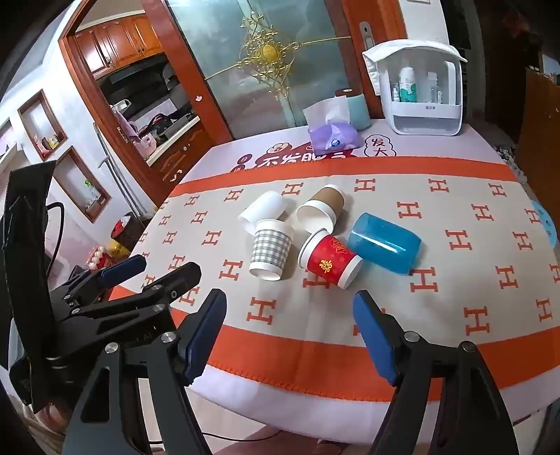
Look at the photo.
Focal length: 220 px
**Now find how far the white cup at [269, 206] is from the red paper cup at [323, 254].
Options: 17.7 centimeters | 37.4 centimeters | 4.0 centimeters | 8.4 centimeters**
17.7 centimeters

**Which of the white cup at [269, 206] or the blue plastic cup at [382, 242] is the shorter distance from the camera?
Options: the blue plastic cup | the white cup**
the blue plastic cup

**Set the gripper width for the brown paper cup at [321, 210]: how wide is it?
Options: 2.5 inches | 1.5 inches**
2.5 inches

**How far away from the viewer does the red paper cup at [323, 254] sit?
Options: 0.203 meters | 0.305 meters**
0.305 meters

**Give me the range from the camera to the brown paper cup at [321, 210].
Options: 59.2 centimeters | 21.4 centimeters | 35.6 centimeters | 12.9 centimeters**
35.6 centimeters

